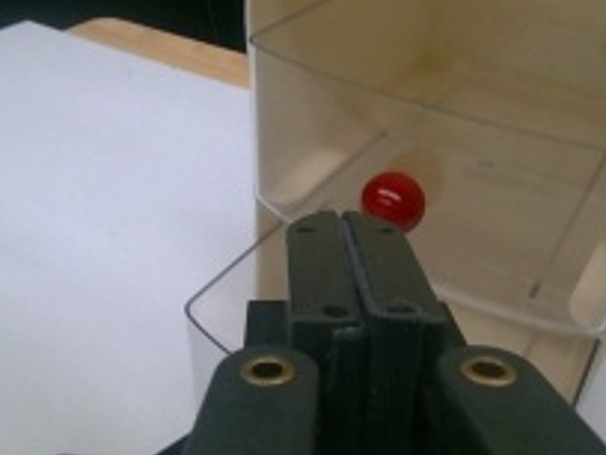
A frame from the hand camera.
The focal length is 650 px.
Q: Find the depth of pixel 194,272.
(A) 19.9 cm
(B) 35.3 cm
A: (B) 35.3 cm
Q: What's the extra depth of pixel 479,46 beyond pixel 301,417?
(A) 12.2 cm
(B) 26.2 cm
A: (B) 26.2 cm
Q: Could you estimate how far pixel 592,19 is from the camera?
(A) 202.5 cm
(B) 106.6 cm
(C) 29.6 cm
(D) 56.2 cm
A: (C) 29.6 cm
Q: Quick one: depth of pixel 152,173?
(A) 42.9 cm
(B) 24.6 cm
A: (A) 42.9 cm
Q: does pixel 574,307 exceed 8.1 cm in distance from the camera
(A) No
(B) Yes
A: (B) Yes
